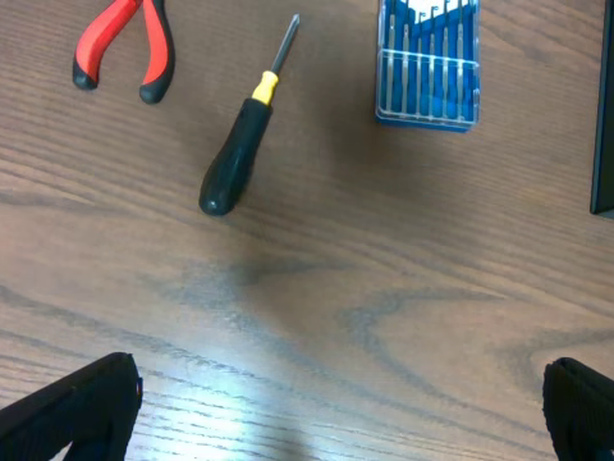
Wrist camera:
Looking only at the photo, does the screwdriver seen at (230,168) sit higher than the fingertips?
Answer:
Yes.
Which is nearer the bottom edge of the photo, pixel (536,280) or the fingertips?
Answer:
The fingertips are nearer the bottom of the photo than pixel (536,280).
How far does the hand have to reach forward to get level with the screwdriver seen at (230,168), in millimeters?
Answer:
The screwdriver seen at (230,168): 171 mm.
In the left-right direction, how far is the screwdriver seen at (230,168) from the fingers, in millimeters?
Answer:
68 mm to the left, more or less.
